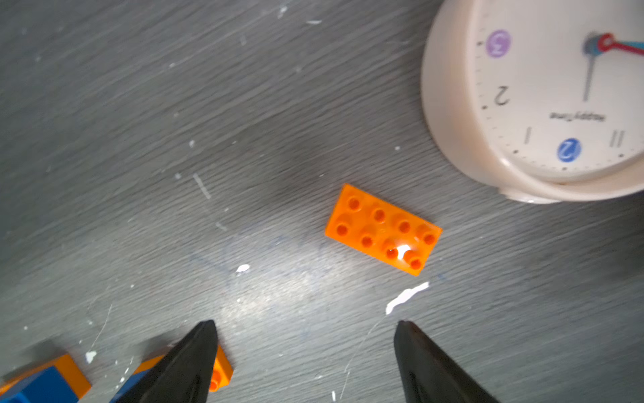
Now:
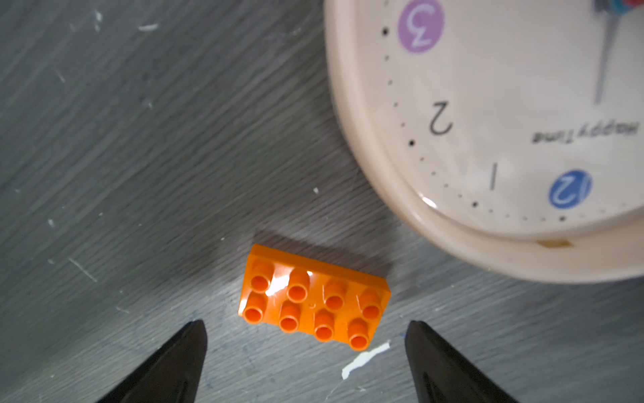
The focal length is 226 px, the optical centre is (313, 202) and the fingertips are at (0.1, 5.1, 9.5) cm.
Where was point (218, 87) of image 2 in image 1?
[349, 67]
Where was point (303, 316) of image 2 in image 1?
[376, 240]
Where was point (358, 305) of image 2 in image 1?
[417, 236]
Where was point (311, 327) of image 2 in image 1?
[379, 251]
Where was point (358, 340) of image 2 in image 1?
[416, 262]
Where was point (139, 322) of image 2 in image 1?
[232, 240]
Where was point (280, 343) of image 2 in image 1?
[343, 273]
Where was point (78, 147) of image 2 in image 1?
[236, 90]
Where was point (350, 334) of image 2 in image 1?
[408, 259]
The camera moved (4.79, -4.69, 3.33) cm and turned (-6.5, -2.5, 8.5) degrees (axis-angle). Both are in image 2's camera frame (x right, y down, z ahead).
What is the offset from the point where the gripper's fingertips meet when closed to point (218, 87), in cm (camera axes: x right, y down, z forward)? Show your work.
Same point in image 1: (349, 67)
Lens distortion: small
With the camera's turn undone = (349, 67) rotated by (6.5, 2.5, -8.5) degrees = (338, 23)
Disparity in x = 338 - 218 = 120 px
Pixels from centre = 338 - 313 = 25 px
Depth = (focal length * move right - pixels from centre * move ahead) / disparity = (226 * 4.79 - 25 * 3.33) / 120 = (1082.54 - 83.25) / 120 = 999.29 / 120 = 8.3 cm
Right of the camera ≈ -3.5 cm
Down from the camera ≈ -3.9 cm
Offset = (right, down, depth) - fingertips = (-3.5, -3.9, 8.3) - (0.1, 5.1, 9.5) = (-3.6, -9.0, -1.2) cm
Is that point where the fingertips would close? no
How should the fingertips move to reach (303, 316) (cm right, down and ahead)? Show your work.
Same point in image 1: (376, 240)
Lens distortion: small
With the camera's turn undone = (376, 240) rotated by (6.5, 2.5, -8.5) degrees = (389, 204)
Disparity in y = 204 - 316 = -112 px
Pixels from centre = 204 - 202 = 2 px
Depth = (focal length * move down - pixels from centre * move ahead) / disparity = (226 * (-4.69) - 2 * 3.33) / (-112) = (-1059.94 - 6.66) / (-112) = -1066.6 / (-112) = 9.5 cm
Right of the camera ≈ -0.4 cm
Down from the camera ≈ 4.5 cm
Offset = (right, down, depth) - fingertips = (-0.4, 4.5, 9.5) - (0.1, 5.1, 9.5) = (-0.5, -0.6, 0.0) cm
Is that point where the fingertips would close? yes
